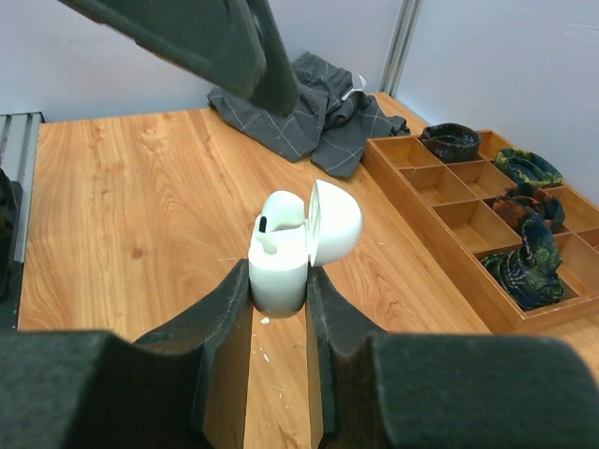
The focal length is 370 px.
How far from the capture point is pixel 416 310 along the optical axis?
409 millimetres

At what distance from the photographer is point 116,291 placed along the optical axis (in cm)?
38.3

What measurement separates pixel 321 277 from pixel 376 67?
32.82 inches

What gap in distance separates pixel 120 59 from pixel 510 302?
0.690 m

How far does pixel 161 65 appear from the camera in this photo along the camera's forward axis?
65.0 centimetres

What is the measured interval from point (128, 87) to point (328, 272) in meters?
0.507

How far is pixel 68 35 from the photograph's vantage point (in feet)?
1.871

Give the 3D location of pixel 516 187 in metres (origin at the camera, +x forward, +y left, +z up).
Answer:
(0.488, -0.297, 0.047)

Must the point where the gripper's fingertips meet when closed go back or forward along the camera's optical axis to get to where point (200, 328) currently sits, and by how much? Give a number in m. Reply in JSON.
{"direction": "back", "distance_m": 0.068}

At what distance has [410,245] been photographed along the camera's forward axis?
486 mm

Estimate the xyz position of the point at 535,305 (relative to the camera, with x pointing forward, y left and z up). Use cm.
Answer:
(37.5, -24.8, -8.7)

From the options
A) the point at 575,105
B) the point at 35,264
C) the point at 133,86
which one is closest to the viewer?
the point at 35,264

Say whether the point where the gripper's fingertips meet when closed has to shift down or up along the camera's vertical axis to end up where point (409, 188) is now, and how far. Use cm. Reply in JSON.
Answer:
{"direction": "up", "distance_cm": 6.6}

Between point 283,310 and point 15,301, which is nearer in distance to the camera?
point 283,310

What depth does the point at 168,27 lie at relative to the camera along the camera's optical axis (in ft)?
0.319

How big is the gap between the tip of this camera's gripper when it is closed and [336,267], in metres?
0.301

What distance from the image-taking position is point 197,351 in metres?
0.062

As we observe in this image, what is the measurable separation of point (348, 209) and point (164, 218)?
0.398 m

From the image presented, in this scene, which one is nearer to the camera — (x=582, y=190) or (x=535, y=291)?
(x=535, y=291)

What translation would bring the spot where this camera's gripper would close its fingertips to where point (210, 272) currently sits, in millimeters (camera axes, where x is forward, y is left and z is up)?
(267, 92, -38)

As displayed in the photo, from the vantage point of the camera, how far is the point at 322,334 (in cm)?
7.8

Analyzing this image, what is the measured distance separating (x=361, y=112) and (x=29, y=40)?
54.2cm

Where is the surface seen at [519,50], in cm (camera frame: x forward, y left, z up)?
(58.8, -36.5, 28.1)

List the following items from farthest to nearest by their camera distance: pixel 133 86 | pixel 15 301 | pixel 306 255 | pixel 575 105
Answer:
pixel 133 86 > pixel 575 105 > pixel 15 301 > pixel 306 255

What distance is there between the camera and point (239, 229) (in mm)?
473

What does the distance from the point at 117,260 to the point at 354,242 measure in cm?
36.9

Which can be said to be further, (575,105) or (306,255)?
(575,105)
